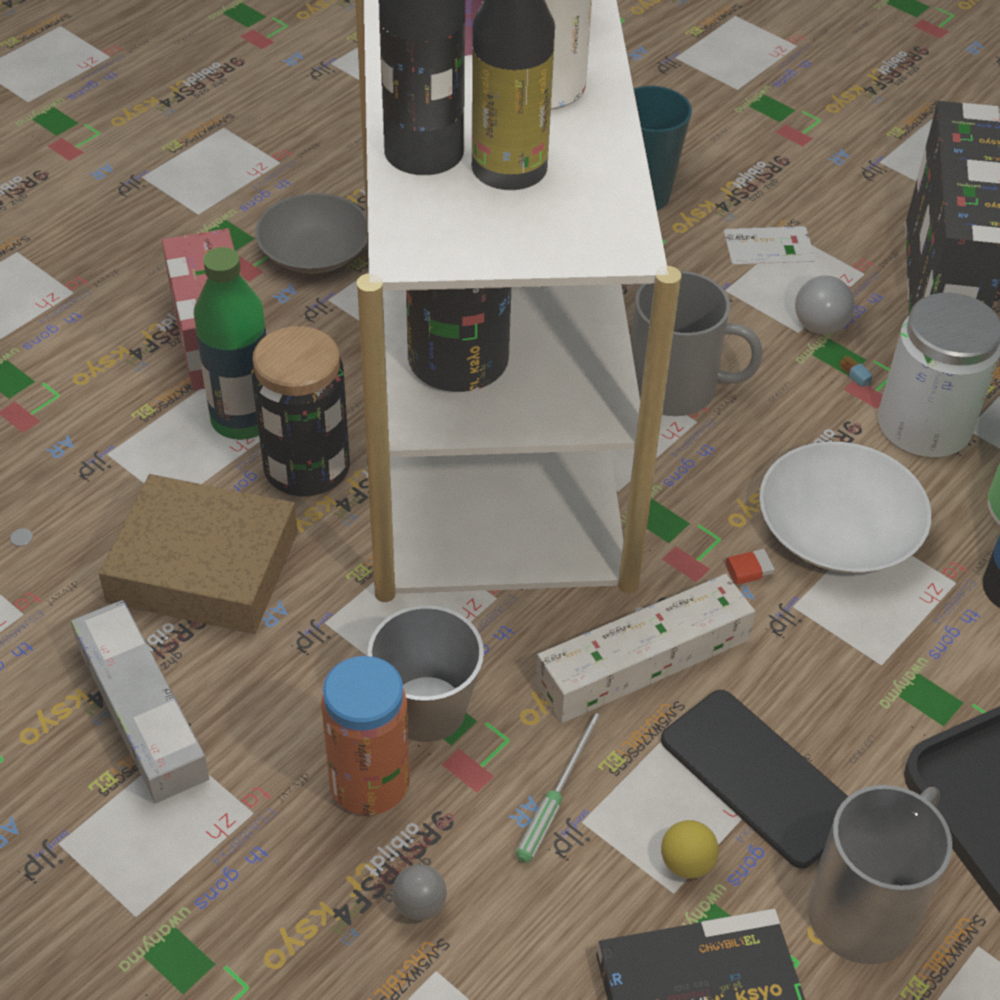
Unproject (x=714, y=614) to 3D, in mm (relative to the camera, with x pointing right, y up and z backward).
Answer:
(174, -93, -1369)

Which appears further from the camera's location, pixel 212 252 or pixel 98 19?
pixel 98 19

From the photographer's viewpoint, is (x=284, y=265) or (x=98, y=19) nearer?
(x=284, y=265)

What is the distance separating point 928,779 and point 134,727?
0.62 metres

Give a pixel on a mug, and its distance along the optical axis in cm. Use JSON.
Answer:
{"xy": [887, 853], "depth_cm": 124.5}

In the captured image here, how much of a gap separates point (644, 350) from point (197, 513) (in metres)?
0.43

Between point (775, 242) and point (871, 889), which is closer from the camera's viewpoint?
point (871, 889)

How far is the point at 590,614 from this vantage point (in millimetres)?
1419

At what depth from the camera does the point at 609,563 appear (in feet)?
4.74

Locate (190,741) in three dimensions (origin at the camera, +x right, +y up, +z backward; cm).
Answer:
(-23.6, -18.4, -128.7)

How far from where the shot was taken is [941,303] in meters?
1.48

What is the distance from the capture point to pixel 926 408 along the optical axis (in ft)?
4.90

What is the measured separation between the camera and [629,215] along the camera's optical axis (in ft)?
3.98

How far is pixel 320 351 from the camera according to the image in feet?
4.64

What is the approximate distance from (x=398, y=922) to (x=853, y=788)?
1.209ft

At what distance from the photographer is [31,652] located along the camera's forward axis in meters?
1.38

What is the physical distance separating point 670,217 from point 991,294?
1.177 ft

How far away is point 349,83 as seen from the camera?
1897 millimetres

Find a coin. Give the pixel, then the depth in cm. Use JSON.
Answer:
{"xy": [21, 537], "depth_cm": 145.7}
